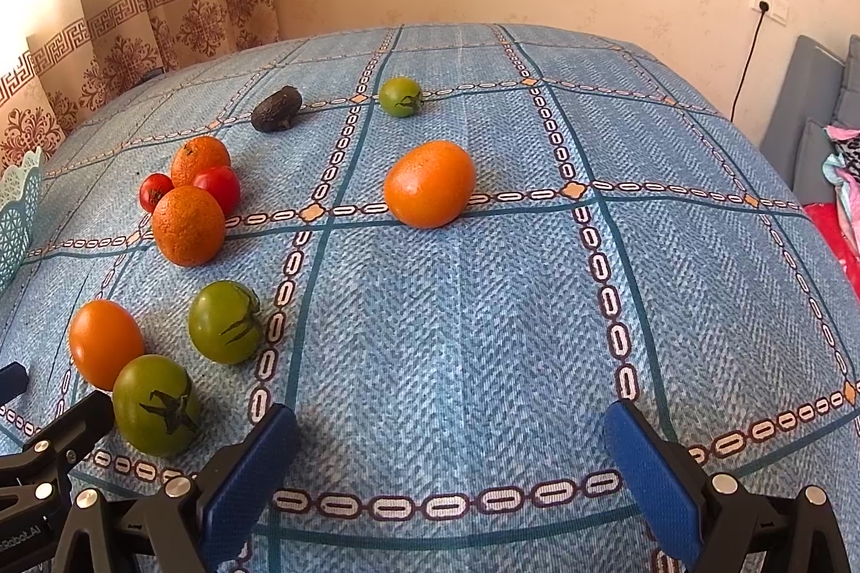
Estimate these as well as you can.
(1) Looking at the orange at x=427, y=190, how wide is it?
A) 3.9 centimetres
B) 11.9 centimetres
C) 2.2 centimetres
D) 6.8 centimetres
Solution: A)
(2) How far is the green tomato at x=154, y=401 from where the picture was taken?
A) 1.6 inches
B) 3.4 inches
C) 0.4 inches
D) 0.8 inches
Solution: B)
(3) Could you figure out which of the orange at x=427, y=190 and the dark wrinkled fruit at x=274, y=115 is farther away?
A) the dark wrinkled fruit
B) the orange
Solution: A)
